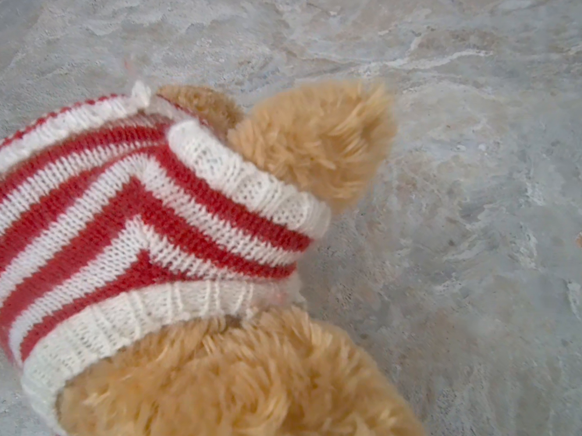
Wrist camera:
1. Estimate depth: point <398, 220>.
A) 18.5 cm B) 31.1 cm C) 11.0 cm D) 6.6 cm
B) 31.1 cm
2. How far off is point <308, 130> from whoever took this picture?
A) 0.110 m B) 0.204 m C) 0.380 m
A) 0.110 m
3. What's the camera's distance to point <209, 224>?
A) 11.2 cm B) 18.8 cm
A) 11.2 cm
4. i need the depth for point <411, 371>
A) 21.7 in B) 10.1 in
B) 10.1 in
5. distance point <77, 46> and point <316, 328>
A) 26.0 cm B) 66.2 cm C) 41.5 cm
C) 41.5 cm
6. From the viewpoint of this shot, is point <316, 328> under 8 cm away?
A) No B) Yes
A) No
